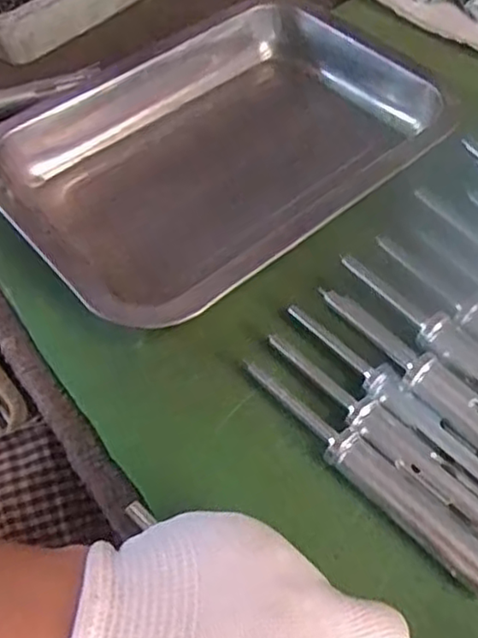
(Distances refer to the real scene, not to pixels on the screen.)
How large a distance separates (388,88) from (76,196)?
0.694ft

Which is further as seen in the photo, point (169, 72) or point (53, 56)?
point (53, 56)

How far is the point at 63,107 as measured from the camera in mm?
432

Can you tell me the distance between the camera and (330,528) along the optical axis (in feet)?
0.973

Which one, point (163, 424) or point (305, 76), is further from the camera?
point (305, 76)

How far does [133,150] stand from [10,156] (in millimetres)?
78

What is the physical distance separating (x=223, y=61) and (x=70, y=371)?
0.252m

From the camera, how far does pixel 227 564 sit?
0.222 metres

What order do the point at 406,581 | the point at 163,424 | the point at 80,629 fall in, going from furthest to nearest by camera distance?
the point at 163,424 > the point at 406,581 > the point at 80,629

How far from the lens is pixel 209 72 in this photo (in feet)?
1.544

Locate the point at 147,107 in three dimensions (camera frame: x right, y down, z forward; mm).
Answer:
(-61, -141, 452)

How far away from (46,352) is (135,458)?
81 mm

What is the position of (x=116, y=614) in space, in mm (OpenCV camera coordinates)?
(-38, 92, 211)

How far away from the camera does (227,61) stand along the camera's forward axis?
0.474 metres

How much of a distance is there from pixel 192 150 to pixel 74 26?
0.175 metres

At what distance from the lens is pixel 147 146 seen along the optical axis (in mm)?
446

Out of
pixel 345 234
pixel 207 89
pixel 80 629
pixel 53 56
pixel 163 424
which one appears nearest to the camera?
pixel 80 629

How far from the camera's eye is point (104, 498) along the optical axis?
32.7 cm

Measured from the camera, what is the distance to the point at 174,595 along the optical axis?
0.707 feet

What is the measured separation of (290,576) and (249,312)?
0.545ft

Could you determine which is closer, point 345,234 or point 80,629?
point 80,629

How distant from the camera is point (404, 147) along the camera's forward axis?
1.262 feet

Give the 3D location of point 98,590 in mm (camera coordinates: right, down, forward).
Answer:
(-44, 86, 214)
